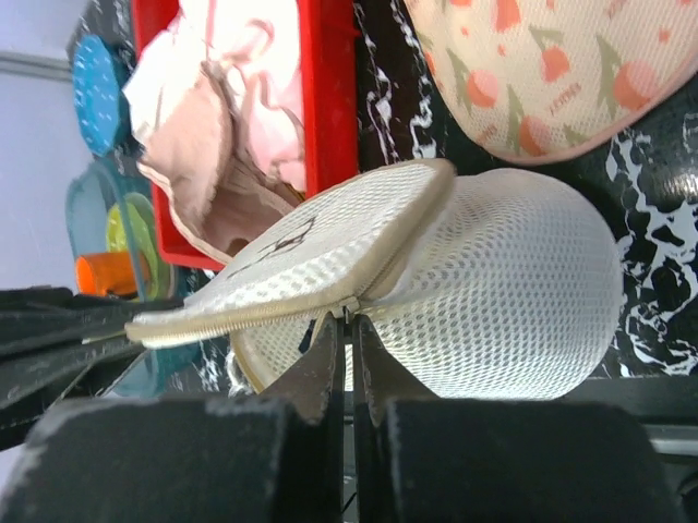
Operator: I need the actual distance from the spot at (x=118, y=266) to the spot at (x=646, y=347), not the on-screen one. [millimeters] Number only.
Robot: 669
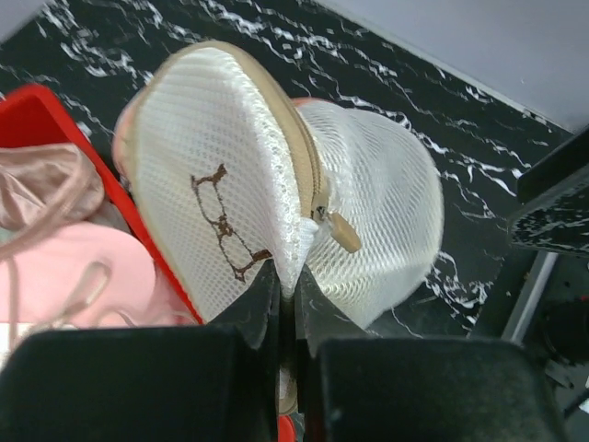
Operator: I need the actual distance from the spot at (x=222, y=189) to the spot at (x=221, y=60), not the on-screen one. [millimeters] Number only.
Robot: 50
